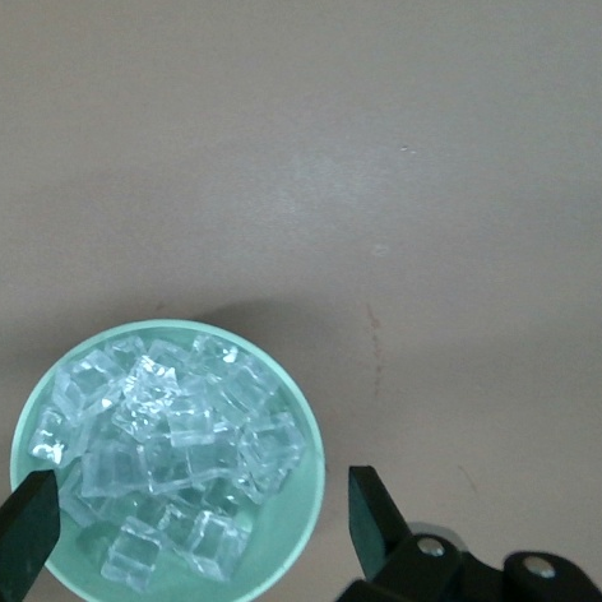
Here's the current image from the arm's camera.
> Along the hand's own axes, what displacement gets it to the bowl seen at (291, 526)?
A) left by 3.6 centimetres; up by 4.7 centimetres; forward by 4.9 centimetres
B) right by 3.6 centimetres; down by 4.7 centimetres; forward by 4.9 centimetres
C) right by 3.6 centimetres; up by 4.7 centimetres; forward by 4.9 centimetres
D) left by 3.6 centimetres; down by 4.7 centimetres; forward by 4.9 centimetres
B
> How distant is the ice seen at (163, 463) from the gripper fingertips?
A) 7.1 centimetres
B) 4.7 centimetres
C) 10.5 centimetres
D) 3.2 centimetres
A
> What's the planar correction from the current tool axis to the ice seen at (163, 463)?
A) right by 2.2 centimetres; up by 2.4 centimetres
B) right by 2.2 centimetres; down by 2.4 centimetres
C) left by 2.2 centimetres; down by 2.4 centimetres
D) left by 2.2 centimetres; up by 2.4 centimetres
C
